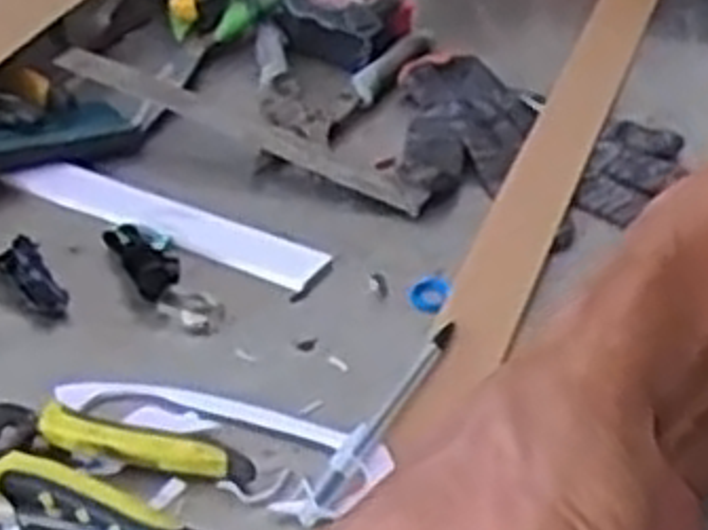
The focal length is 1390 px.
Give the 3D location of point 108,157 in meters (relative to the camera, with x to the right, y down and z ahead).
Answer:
(-0.145, -0.064, 0.816)

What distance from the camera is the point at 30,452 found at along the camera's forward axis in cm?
61.2

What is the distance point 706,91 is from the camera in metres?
0.92

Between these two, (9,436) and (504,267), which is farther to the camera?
(504,267)

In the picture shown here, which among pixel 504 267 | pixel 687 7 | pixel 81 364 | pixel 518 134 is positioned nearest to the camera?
pixel 81 364

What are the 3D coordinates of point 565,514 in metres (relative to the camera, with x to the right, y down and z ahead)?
(0.038, 0.044, 0.256)

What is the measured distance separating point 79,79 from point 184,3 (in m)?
0.11

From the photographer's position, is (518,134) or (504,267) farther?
(518,134)

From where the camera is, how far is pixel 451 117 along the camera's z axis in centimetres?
85.6

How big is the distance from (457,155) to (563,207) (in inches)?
2.84

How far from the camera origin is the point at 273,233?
77.2cm

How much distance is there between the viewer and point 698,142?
872 mm

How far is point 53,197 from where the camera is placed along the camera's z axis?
2.560 ft

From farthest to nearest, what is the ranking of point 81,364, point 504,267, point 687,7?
point 687,7 > point 504,267 > point 81,364

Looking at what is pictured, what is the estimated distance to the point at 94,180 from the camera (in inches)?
31.17

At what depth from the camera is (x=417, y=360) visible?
69.0 centimetres

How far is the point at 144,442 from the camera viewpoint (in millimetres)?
627

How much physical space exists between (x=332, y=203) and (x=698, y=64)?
31.9 cm

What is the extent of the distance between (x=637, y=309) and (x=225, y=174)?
0.53 meters

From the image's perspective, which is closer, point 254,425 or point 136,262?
point 254,425

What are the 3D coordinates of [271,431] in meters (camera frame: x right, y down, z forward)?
(-0.038, 0.076, 0.650)

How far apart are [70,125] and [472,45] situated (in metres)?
0.29

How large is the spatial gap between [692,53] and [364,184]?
0.30 metres
